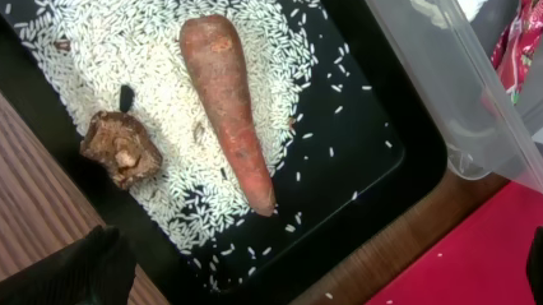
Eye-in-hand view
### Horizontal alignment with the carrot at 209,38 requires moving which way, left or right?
left

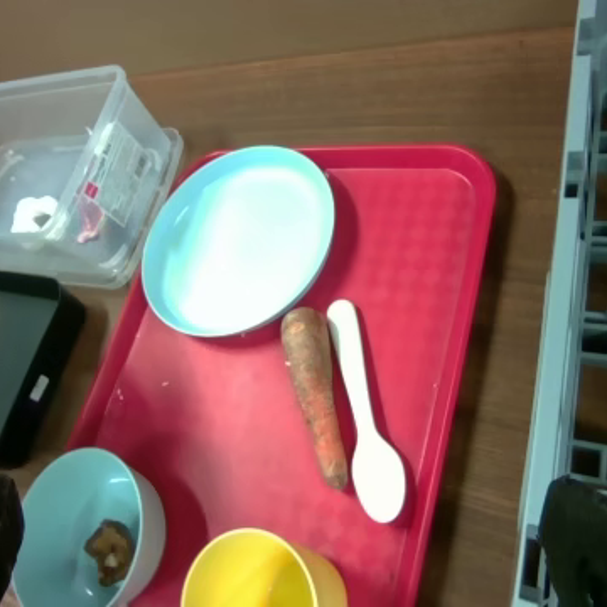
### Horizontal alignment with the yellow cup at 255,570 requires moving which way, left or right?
left

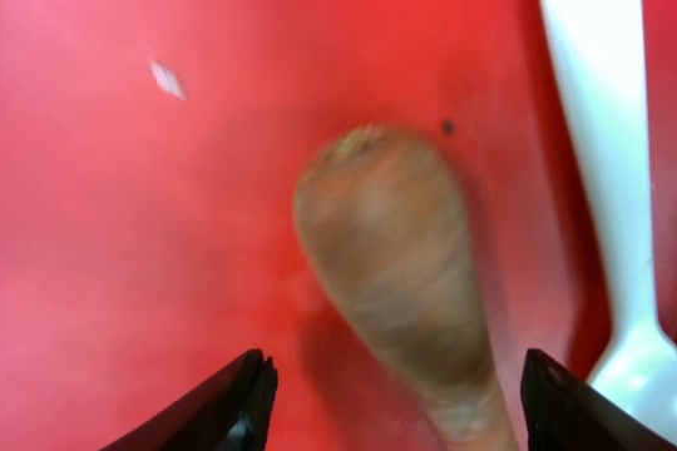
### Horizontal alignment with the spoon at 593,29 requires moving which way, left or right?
right

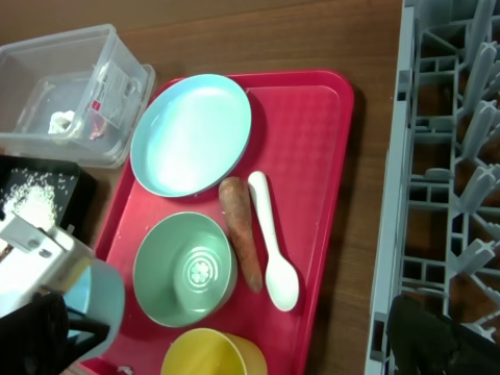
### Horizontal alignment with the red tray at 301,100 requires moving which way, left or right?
right

